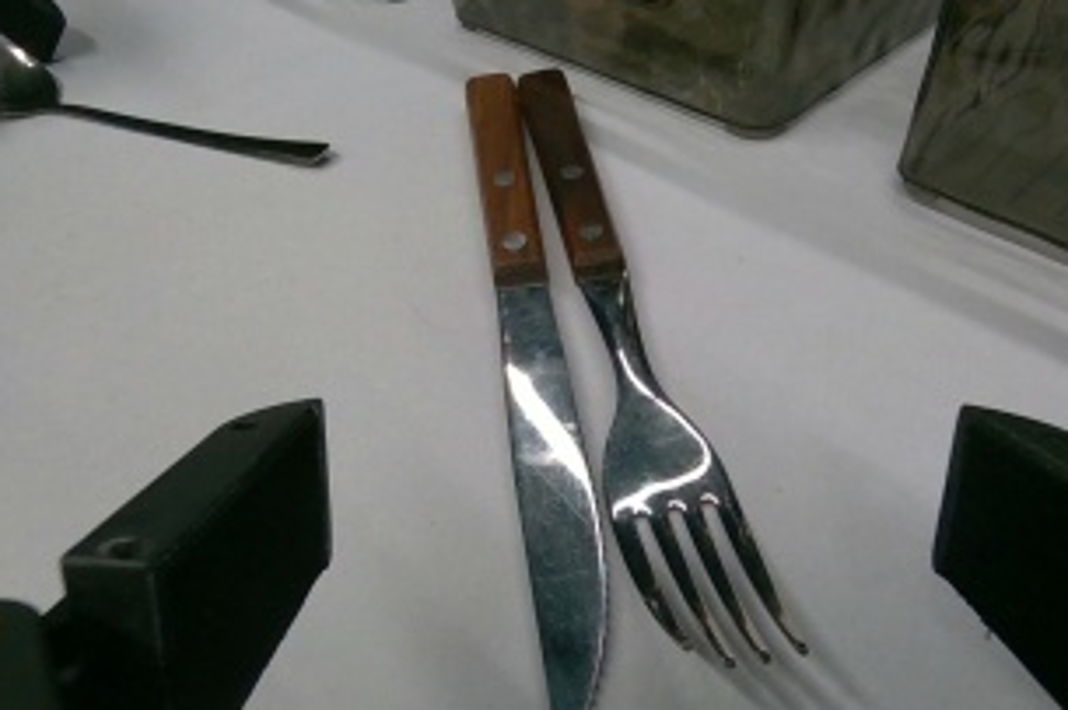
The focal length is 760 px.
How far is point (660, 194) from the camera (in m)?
0.211
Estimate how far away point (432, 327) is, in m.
0.185
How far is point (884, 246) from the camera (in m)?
0.186
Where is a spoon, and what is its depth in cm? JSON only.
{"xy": [22, 92], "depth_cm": 28.5}
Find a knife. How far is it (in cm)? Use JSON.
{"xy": [565, 564], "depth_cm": 13.7}
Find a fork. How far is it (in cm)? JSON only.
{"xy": [667, 484], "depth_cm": 14.7}
